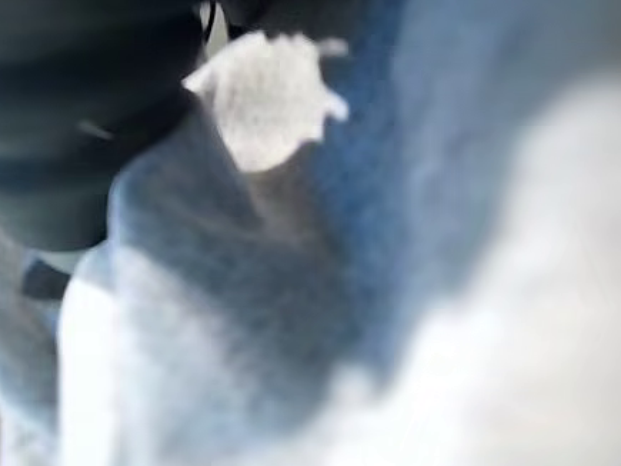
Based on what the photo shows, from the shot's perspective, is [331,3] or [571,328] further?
[331,3]

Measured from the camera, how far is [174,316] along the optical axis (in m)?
0.066

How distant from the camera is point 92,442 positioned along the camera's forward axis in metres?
0.080

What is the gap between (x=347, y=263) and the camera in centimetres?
7.1

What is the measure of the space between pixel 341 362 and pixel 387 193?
2.6 cm

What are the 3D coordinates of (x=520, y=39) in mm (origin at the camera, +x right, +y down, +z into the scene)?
(28, -26, 61)

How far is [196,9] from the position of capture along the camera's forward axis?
2.71 inches

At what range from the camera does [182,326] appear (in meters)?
0.067

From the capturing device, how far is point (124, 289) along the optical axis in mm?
65

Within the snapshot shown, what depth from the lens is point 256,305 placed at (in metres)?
0.066

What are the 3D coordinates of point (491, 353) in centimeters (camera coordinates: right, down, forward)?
(2.2, 1.5, 5.7)

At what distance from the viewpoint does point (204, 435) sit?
0.237ft

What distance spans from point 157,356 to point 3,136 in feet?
0.134

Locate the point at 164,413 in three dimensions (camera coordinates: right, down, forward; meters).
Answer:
(-0.024, 0.029, 0.072)

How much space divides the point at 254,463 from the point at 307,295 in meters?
0.028

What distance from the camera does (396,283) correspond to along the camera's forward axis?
0.216 ft

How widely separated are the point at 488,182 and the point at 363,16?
37 mm
